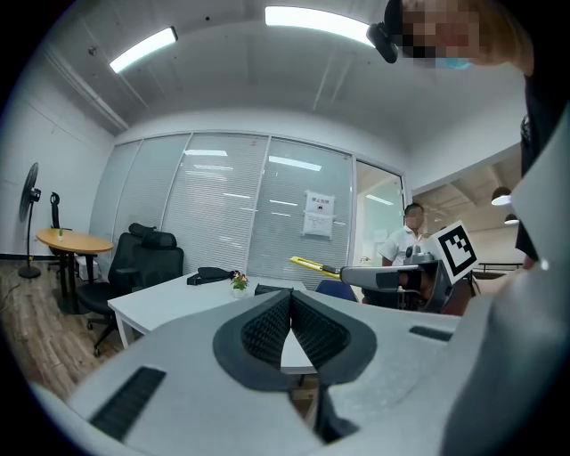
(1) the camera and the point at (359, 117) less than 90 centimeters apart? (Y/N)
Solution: N
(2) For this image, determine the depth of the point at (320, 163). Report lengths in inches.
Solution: 58.5 inches
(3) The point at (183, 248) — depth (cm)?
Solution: 121.9 centimeters
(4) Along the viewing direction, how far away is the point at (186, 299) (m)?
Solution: 0.552 meters
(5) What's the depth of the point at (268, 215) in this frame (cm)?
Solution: 136.0 centimeters
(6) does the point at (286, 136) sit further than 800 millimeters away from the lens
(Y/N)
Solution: Y
